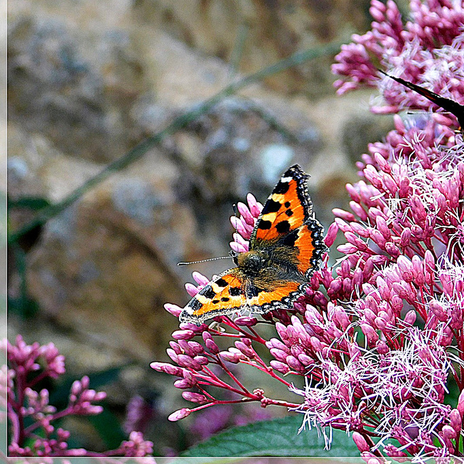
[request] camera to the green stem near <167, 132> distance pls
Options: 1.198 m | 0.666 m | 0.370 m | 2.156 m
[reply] 0.370 m
